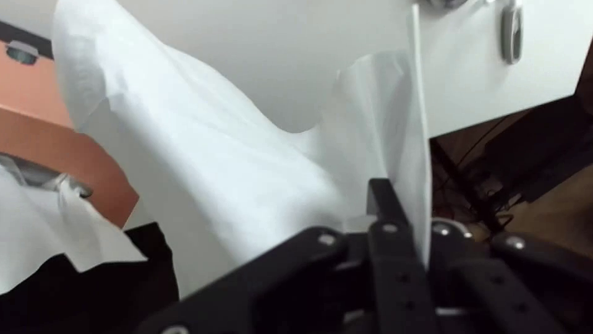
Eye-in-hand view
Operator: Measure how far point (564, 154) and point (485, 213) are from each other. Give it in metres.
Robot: roughly 0.61 m
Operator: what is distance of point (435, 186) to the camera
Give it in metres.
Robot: Approximately 1.94 m.
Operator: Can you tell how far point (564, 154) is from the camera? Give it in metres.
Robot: The camera is 1.86 m from point (564, 154).
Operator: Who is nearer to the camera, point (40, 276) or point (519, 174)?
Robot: Closer: point (40, 276)
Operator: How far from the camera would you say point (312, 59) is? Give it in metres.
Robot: Approximately 0.51 m.
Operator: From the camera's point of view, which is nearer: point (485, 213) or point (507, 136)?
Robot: The closer one is point (485, 213).
